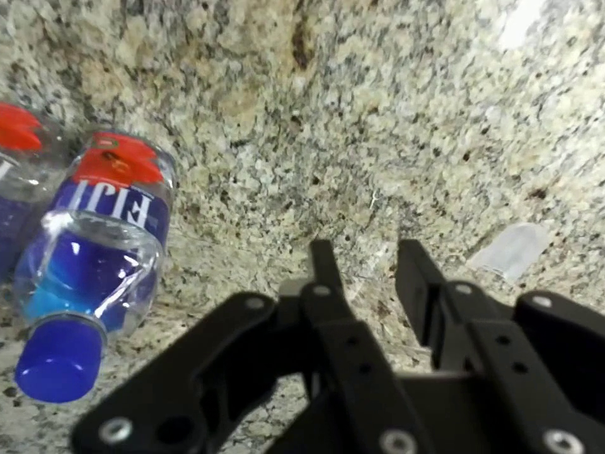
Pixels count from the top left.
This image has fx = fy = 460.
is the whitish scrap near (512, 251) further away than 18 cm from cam yes
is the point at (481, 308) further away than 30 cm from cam no
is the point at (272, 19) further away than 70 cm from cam no
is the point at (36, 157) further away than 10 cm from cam yes
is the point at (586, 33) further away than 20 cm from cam yes
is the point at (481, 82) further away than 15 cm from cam yes
